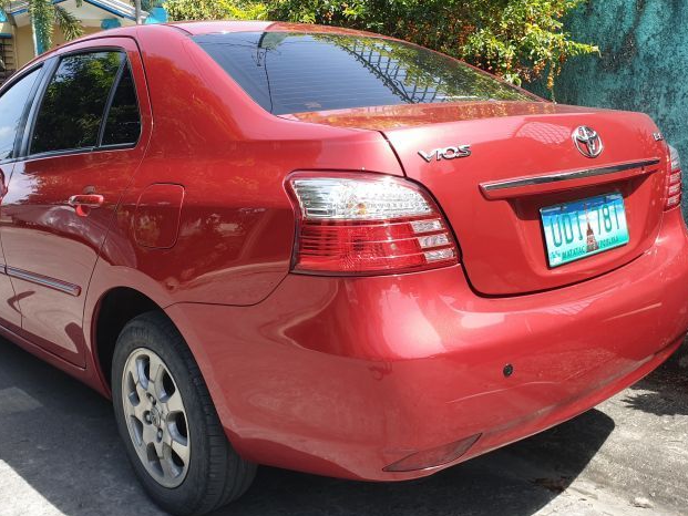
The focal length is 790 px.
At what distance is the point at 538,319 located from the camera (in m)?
2.15

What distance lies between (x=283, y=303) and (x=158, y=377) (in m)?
0.75

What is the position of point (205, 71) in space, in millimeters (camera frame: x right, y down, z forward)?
(-450, -606, 2552)

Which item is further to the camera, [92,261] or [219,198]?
[92,261]

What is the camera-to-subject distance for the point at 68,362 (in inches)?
125

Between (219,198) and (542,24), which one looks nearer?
(219,198)

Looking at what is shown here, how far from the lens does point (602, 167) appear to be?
2.38m

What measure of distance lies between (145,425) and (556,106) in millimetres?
1761

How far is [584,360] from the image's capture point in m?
2.25

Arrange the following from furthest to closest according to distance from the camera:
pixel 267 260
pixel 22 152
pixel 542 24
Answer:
pixel 542 24 → pixel 22 152 → pixel 267 260

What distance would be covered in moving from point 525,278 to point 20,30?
985 inches

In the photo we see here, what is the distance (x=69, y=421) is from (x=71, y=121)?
135cm

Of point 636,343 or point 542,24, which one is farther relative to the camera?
point 542,24

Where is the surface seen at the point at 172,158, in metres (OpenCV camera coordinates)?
(-0.55, -0.32, 2.49)

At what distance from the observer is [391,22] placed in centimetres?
558

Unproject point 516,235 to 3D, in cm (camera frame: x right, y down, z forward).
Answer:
(47, -6, 217)

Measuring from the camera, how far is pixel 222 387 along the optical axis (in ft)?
7.42

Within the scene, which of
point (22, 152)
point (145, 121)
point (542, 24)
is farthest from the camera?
point (542, 24)

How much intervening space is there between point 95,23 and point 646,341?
24.4 meters

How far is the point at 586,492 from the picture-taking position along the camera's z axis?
2813 mm

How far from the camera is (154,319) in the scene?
8.31ft

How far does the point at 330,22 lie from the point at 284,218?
4.10 m

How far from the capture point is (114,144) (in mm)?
2808
